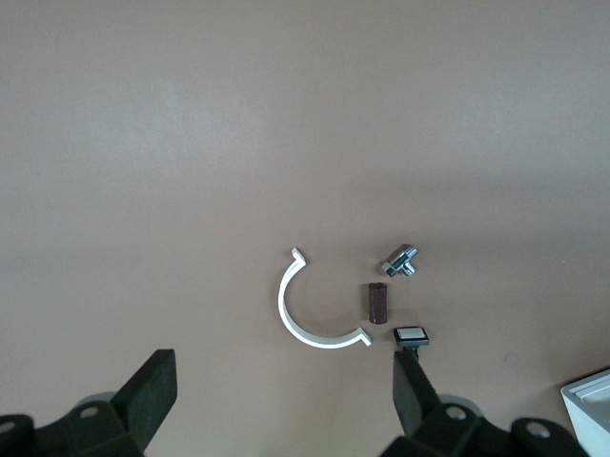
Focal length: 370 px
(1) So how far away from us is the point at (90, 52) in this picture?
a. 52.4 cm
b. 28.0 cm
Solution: a.
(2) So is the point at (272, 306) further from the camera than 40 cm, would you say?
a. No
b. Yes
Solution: b.
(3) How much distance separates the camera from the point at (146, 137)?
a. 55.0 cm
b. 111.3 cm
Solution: a.
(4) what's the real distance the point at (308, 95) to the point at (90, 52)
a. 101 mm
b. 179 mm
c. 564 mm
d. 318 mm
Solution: d.
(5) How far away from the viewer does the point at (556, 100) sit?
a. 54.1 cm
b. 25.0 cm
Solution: a.
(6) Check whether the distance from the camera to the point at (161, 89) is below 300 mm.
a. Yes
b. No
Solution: b.
